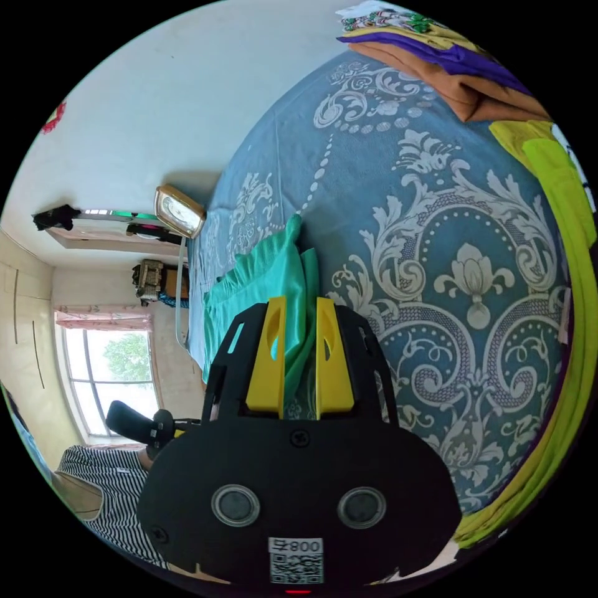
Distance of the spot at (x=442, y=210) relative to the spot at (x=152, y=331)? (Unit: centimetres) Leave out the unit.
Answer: 454.2
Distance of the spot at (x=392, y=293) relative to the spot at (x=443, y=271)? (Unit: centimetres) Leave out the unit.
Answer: 6.2
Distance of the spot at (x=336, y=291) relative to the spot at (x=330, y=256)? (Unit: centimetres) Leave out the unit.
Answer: 5.4
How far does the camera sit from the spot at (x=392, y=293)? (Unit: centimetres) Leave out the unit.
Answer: 18.3
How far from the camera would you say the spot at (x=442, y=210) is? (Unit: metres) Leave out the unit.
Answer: 0.132
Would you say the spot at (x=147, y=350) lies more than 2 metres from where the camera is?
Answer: Yes.
